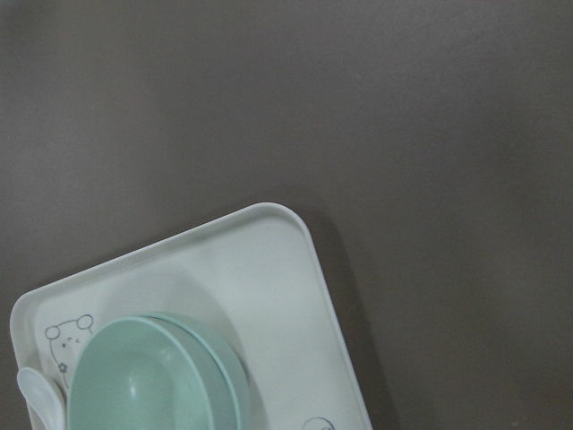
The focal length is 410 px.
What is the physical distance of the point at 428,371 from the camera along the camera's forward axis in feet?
0.886

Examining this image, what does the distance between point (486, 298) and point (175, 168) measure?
0.810ft

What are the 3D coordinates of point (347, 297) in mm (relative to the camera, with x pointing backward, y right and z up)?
(-289, 43, -59)

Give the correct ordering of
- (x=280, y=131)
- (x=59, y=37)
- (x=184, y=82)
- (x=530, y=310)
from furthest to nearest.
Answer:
(x=59, y=37)
(x=184, y=82)
(x=280, y=131)
(x=530, y=310)

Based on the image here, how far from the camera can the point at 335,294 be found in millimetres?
292

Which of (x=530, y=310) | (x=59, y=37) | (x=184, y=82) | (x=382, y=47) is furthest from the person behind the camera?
(x=59, y=37)

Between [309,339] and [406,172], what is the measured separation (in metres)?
0.135

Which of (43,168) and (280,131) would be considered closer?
(280,131)

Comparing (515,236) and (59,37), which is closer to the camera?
(515,236)

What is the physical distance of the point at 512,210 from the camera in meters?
0.254

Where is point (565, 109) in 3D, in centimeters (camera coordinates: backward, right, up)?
(-24.4, 16.5, 6.2)

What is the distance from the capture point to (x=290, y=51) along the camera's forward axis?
30.4 cm

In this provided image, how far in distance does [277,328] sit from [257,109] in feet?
0.539

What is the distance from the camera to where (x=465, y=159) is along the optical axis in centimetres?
26.3

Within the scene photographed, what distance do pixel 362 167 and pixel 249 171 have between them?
8.6 centimetres

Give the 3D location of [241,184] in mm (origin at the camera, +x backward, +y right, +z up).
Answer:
(-318, -35, 23)

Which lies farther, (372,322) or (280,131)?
(280,131)

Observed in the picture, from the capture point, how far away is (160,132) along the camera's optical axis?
343 millimetres

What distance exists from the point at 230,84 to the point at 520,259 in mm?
237

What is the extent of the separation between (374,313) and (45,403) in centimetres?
30.7

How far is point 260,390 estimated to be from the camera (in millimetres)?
309

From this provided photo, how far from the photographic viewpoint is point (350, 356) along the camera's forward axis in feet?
0.944

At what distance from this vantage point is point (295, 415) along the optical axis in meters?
0.299
